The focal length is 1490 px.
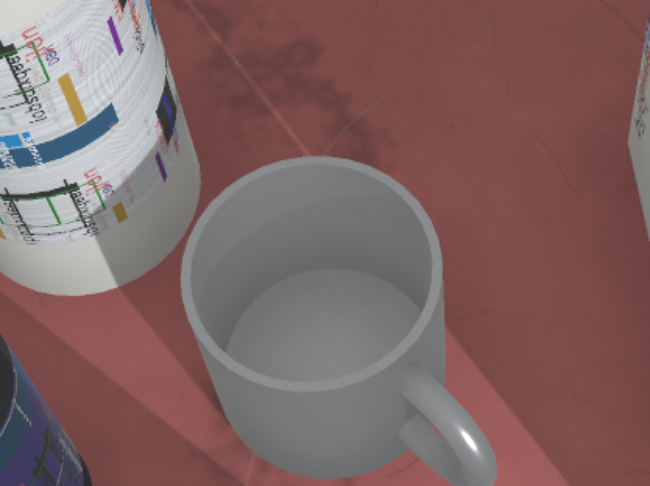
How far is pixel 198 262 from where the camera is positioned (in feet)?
1.520

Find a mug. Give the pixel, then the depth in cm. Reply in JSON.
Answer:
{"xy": [329, 310], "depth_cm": 52.3}

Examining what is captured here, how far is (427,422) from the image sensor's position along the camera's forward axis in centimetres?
50.1

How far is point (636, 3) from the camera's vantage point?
1.894 ft

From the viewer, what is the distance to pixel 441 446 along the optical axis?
47.6 centimetres

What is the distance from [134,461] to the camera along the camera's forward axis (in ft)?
1.664

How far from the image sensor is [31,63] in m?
0.416
